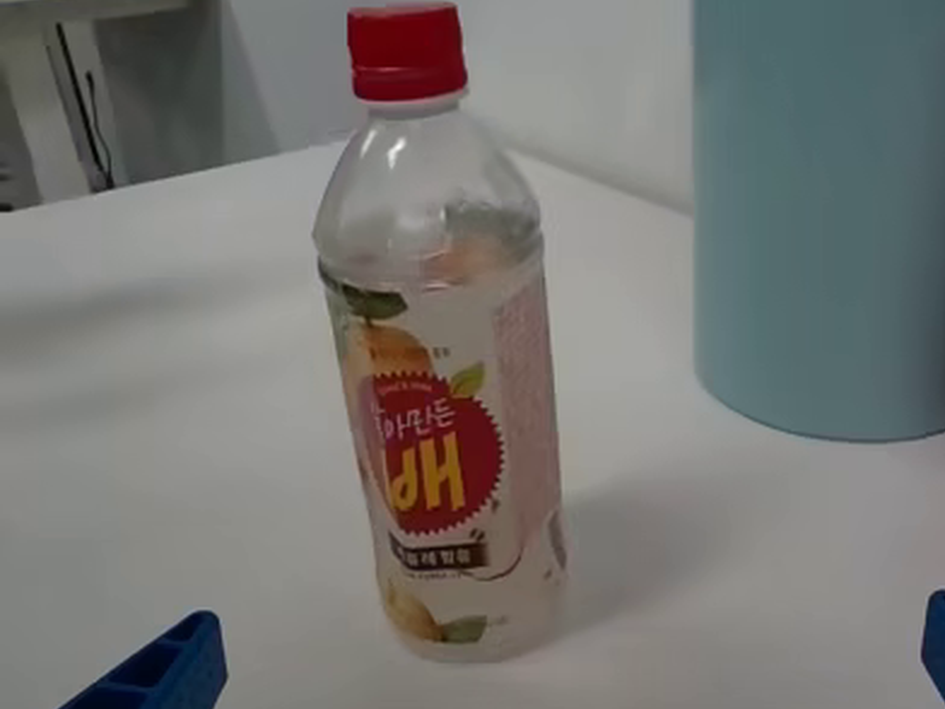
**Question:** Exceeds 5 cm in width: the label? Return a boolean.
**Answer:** true

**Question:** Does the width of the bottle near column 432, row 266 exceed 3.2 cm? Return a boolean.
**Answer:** true

